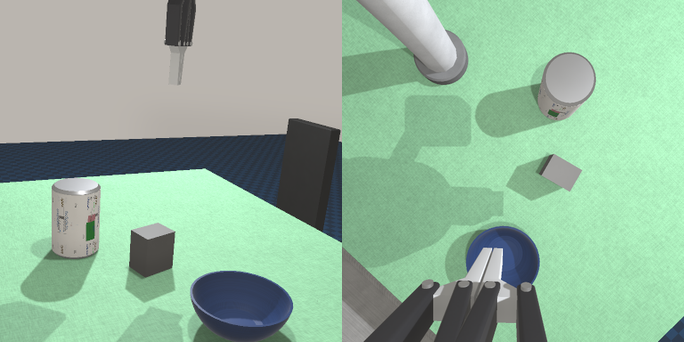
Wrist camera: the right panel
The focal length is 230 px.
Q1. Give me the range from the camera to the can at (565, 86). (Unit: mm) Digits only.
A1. 310

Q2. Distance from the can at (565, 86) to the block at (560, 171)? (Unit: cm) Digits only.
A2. 12.9

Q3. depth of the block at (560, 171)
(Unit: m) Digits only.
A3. 0.363

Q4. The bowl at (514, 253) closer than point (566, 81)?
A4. No.

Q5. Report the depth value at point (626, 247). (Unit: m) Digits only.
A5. 0.421

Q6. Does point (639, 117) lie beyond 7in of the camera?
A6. Yes.

